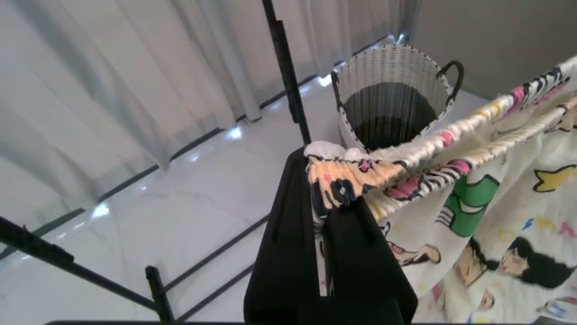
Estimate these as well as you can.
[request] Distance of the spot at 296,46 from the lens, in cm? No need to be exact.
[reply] 158 centimetres
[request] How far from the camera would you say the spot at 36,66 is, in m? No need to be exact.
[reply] 1.05 metres
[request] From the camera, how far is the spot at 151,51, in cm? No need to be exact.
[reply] 124 centimetres
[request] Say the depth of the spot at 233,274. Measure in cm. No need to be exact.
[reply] 107 centimetres
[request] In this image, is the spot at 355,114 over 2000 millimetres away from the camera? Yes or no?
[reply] no
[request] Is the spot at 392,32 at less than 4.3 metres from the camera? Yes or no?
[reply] yes
